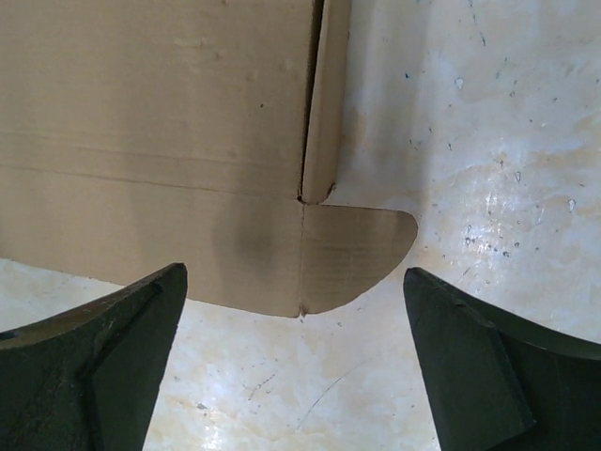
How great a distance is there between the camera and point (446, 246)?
0.207 metres

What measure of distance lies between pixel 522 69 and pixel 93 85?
0.202 m

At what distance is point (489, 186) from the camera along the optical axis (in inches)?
7.62

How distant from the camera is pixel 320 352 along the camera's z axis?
0.798ft

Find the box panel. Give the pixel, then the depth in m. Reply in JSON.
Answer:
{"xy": [161, 123], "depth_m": 0.161}

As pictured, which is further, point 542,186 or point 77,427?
point 542,186

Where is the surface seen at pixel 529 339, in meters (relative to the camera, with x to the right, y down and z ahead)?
(0.048, 0.024, 0.077)

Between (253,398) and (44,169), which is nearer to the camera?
(44,169)

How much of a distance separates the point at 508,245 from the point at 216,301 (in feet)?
0.517

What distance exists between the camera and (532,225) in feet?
0.633

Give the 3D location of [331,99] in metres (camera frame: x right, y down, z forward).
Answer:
(0.013, -0.056, 0.160)

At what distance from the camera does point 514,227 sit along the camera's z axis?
19.6cm

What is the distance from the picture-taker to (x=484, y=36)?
0.177 meters

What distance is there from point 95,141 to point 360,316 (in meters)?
0.175

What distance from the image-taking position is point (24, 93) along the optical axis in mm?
174

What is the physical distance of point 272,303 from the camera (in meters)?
0.173

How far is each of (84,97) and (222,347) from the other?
0.178 m

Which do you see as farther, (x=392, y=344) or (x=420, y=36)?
(x=392, y=344)
